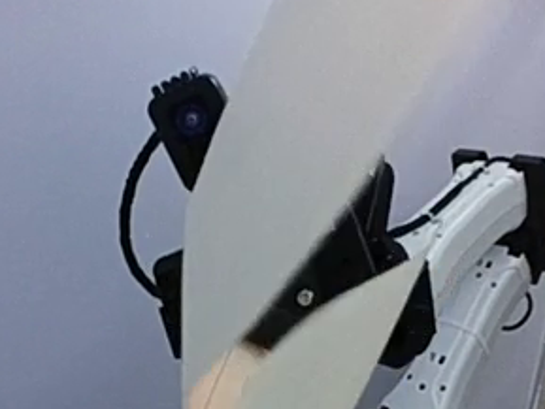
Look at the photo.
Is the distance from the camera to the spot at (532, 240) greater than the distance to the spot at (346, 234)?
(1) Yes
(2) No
1
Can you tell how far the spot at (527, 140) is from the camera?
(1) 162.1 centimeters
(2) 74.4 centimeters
2
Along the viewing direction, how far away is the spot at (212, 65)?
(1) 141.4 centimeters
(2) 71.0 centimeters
2
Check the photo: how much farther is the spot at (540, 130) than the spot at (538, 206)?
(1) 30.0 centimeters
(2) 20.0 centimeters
2
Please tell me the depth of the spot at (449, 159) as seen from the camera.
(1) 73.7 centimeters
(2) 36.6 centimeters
1
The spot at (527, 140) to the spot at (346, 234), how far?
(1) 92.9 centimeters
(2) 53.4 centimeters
2
